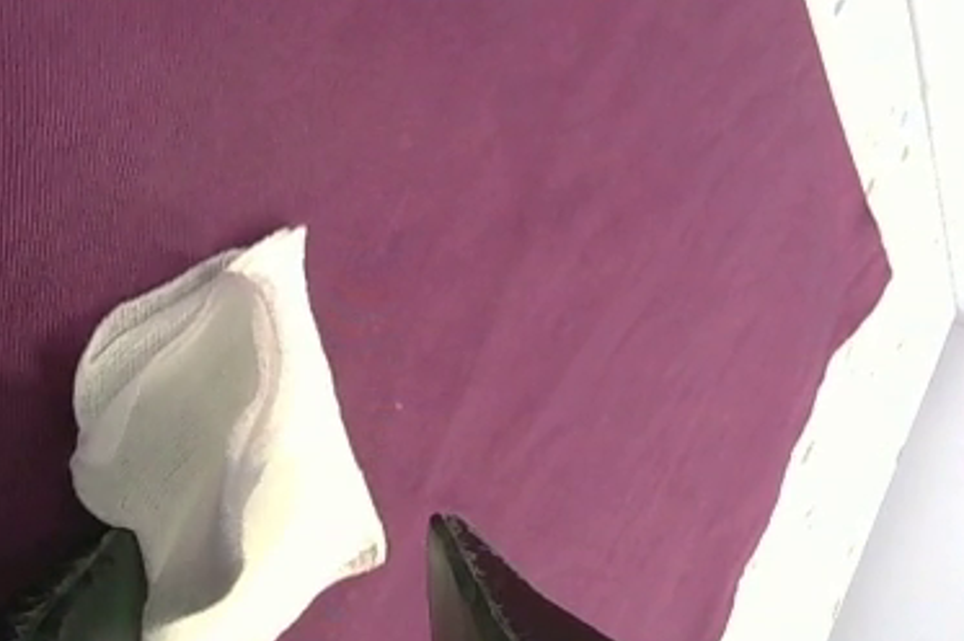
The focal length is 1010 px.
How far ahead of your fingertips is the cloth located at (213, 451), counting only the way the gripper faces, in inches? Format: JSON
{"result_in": 0.3}

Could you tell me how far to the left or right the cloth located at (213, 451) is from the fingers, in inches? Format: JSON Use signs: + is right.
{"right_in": -0.4}

